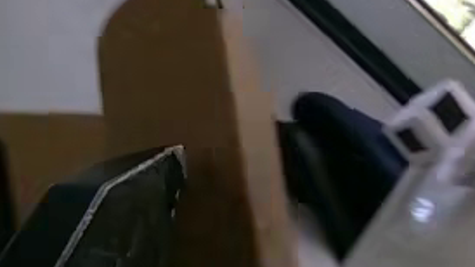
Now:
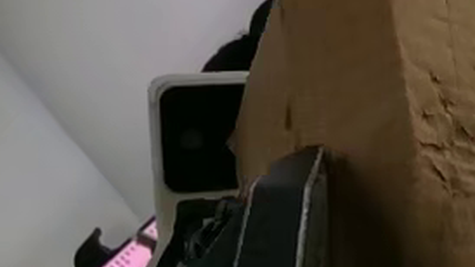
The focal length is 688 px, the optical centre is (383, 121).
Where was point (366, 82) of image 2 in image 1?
moved
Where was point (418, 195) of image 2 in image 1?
moved
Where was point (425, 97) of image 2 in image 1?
moved
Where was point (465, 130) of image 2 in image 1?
moved
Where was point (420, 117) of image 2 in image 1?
moved
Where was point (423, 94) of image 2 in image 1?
moved
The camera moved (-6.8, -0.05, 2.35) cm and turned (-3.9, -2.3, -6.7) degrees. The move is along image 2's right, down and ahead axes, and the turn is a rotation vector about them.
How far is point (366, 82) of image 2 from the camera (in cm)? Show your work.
In image 1: it moved, so can't triangulate
Depth ≈ 10.7 cm
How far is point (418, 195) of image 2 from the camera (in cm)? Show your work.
In image 1: it moved, so can't triangulate
Depth ≈ 9.7 cm
